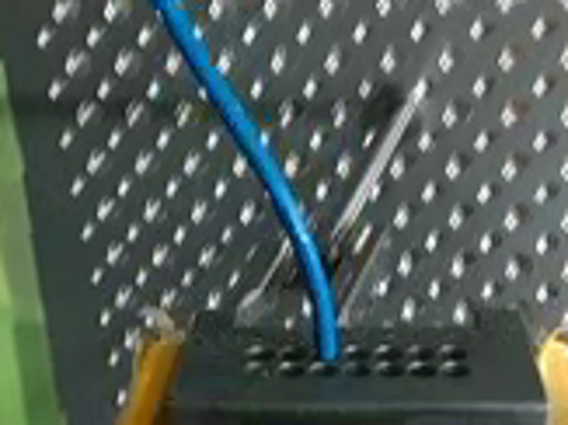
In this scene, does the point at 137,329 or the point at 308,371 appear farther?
the point at 137,329

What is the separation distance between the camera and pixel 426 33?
1.162ft

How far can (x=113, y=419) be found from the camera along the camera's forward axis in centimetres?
46.3

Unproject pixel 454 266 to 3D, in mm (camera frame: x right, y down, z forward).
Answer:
(64, 20, 387)

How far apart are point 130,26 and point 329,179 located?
0.090m

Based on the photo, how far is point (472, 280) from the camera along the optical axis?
38.6cm

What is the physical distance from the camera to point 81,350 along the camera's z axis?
0.452m

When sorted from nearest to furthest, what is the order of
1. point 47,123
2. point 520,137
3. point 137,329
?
point 520,137 < point 47,123 < point 137,329

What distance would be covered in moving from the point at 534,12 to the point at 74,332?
23.4 cm

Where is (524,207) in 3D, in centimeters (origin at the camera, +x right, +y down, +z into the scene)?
(8.5, -0.2, 36.8)

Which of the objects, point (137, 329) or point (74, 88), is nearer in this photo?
point (74, 88)

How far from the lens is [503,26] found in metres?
0.343

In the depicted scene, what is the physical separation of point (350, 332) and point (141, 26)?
0.269 meters

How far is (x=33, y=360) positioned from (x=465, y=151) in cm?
21.6

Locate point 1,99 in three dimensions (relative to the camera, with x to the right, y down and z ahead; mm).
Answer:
(-108, -43, 410)

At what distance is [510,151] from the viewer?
0.361 m

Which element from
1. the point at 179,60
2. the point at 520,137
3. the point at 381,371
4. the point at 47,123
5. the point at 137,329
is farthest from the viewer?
the point at 137,329

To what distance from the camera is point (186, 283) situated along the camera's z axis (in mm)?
423

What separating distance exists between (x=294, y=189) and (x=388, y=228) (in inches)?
1.49

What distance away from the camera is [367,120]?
37.1cm

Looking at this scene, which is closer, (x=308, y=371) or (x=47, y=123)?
(x=308, y=371)

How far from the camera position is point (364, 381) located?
0.399 ft

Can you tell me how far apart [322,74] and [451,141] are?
0.167 ft
